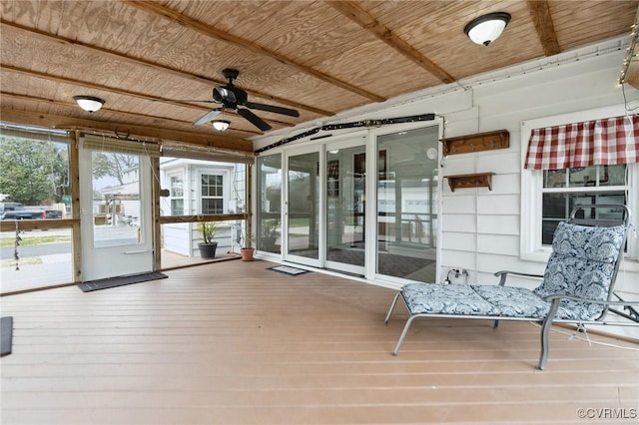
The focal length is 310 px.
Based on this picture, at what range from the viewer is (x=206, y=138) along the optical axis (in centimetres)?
584

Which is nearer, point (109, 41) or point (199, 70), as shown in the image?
point (109, 41)

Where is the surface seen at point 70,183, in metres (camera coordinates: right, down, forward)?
(-3.59, -0.42, 4.50)

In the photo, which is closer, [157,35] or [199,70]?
[157,35]

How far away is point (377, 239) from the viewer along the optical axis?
4.51 meters

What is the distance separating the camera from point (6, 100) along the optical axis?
3.78 meters

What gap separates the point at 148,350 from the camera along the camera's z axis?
247cm

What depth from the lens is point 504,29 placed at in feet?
7.98

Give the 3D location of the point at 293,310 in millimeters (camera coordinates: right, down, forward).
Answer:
(-288, 1072, 3400)

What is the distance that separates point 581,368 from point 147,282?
4.97m

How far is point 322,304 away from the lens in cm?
360

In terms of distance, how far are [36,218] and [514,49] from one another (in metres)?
5.99

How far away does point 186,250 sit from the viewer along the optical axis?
7043mm

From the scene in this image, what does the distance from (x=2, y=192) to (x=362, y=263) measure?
5.01 m

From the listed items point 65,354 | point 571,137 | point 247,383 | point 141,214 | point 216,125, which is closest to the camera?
point 247,383

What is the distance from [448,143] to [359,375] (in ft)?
8.94

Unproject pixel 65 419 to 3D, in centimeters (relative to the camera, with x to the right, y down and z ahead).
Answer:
(-138, 113, 170)

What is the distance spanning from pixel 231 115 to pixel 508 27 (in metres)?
3.57

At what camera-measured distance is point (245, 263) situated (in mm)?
5965

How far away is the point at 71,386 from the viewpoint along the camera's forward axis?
1.99m

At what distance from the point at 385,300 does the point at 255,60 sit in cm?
296

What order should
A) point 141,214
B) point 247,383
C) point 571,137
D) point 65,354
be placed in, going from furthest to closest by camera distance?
point 141,214 > point 571,137 > point 65,354 > point 247,383

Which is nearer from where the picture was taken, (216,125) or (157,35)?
(157,35)
